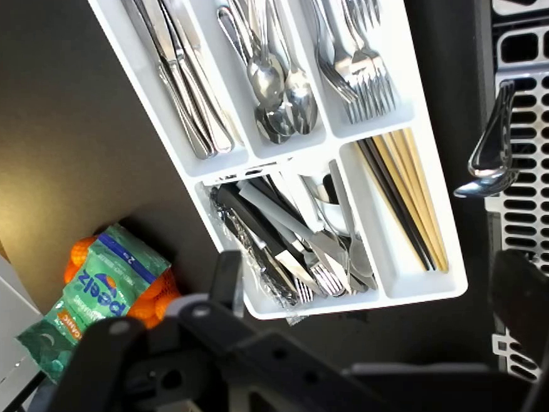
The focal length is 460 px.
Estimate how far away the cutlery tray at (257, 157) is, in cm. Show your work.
Actual size: about 28.7 cm
Edges: (177, 170), (427, 112)
Size in pixels = sqrt((427 - 177)^2 + (170 - 112)^2) = 257 px
Depth = focal length * actual size / size in pixels = 460 * 28.7 / 257 = 51.4 cm
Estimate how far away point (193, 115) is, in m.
0.537
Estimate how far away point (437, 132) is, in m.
0.489
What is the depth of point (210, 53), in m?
0.461
